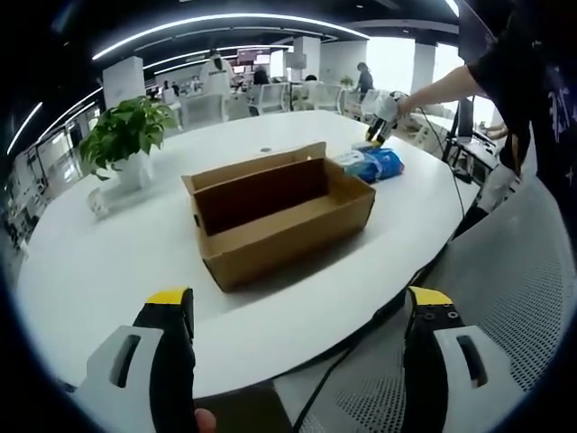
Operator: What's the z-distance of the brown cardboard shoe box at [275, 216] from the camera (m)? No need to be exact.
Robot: Depth: 0.39 m.
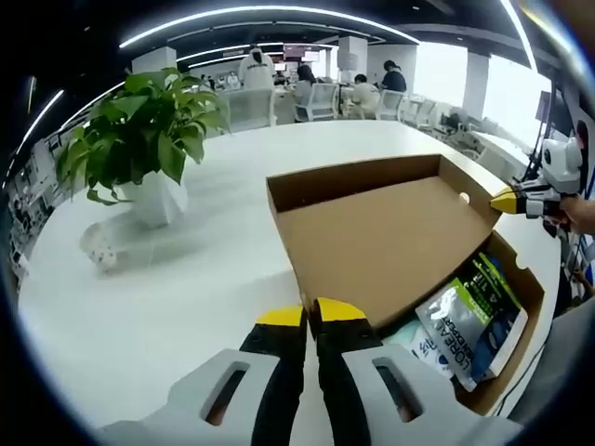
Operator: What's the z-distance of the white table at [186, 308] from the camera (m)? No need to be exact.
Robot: Depth: 0.21 m.
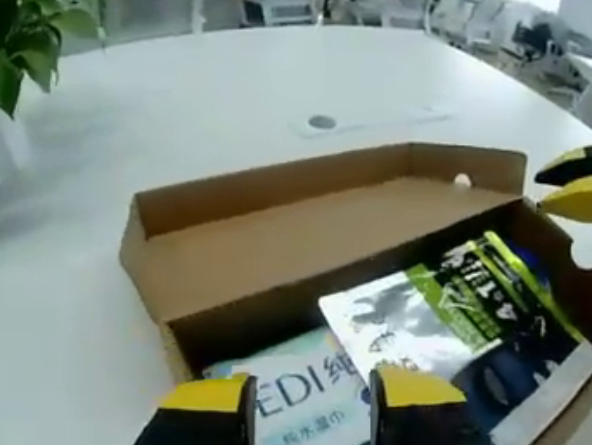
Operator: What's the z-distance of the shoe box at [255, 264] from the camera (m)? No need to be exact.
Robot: Depth: 0.22 m.
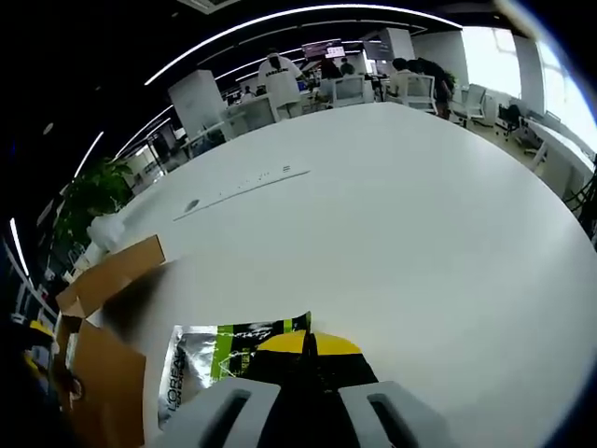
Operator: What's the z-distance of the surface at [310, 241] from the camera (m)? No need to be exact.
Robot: Depth: 0.20 m.
